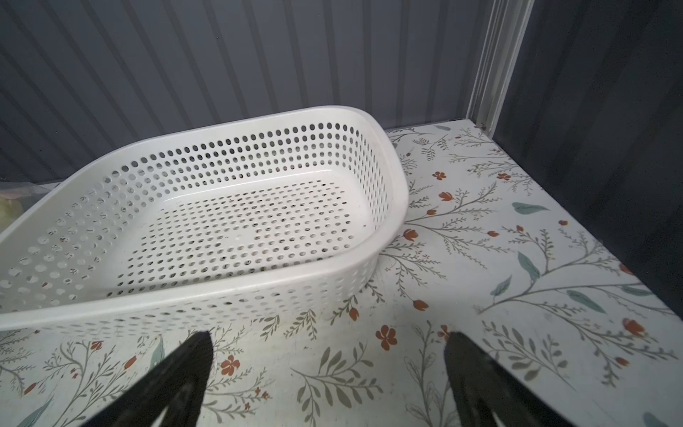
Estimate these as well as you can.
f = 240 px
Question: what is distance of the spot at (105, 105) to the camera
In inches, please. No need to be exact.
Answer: 17 inches

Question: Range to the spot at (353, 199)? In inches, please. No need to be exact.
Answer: 12 inches

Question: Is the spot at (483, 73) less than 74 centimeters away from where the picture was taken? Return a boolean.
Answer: true

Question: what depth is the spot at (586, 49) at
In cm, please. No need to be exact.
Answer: 27 centimeters

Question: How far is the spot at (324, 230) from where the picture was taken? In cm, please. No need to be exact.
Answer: 27 centimeters

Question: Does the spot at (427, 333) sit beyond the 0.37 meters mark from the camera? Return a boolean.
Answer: false

